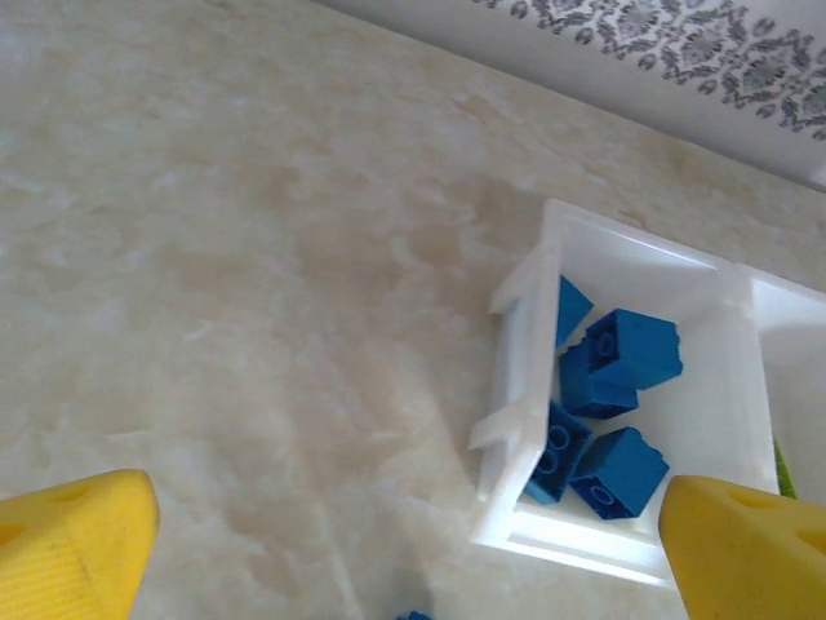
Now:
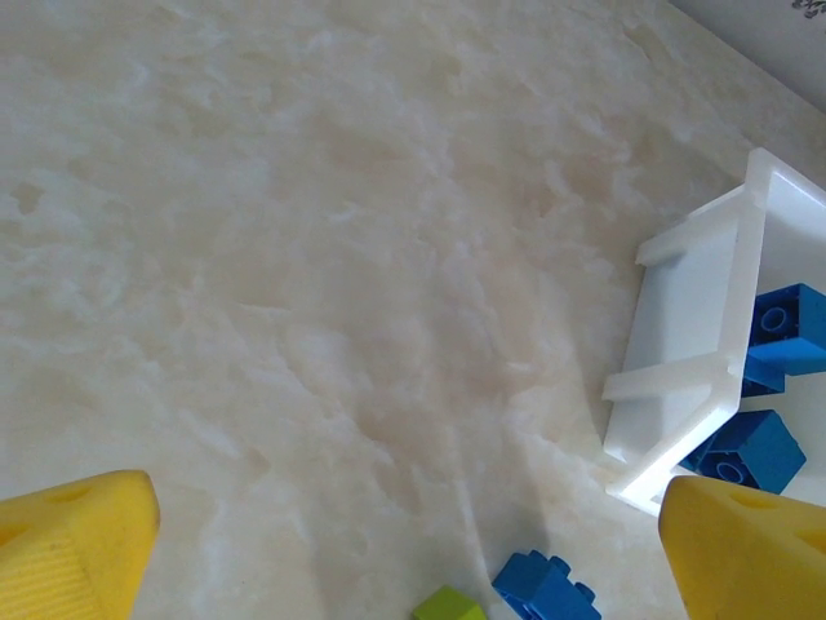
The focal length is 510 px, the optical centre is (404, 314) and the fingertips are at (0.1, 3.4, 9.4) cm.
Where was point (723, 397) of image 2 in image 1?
[529, 437]
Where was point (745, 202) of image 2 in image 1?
[541, 254]
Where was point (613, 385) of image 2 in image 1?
[476, 434]
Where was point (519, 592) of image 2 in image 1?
out of view
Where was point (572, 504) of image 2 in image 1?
[453, 556]
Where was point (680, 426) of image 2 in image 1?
[505, 470]
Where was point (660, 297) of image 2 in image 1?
[508, 343]
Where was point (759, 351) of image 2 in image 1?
[602, 375]
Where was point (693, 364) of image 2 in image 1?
[515, 408]
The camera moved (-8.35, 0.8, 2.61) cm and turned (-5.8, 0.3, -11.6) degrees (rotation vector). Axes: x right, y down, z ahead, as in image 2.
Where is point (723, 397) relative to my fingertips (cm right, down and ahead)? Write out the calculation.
Match in image 1: (529, 437)
Lens distortion: small
Without the rotation = (529, 437) rotated by (5.8, -0.3, 11.6) degrees = (502, 405)
Parallax in x = 502 − 723 = -221 px
Pixels from centre = 502 − 404 = 98 px
Depth = (focal length × move right − pixels from centre × move ahead) ÷ parallax = (510 × (-8.35) − 98 × 2.61) ÷ (-221) = (-4258.5 − 255.78) ÷ (-221) = -4514.28 ÷ (-221) = 20.4 cm
Right of the camera ≈ 12.9 cm
Down from the camera ≈ 3.4 cm
Offset = (right, down, depth) − fingertips = (12.9, 3.4, 20.4) − (0.1, 3.4, 9.4) = (12.8, 0.0, 11.0) cm
Between the fingers? no
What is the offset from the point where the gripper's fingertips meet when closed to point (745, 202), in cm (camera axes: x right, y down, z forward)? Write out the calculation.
Match in image 1: (541, 254)
Lens distortion: small
Without the rotation = (541, 254) rotated by (5.8, -0.3, 11.6) degrees = (555, 230)
Parallax in x = 555 − 745 = -190 px
Pixels from centre = 555 − 404 = 151 px
Depth = (focal length × move right − pixels from centre × move ahead) ÷ parallax = (510 × (-8.35) − 151 × 2.61) ÷ (-190) = (-4258.5 − 394.11) ÷ (-190) = -4652.61 ÷ (-190) = 24.5 cm
Right of the camera ≈ 16.6 cm
Down from the camera ≈ -5.5 cm
Offset = (right, down, depth) − fingertips = (16.6, -5.5, 24.5) − (0.1, 3.4, 9.4) = (16.5, -8.9, 15.1) cm
Between the fingers? no
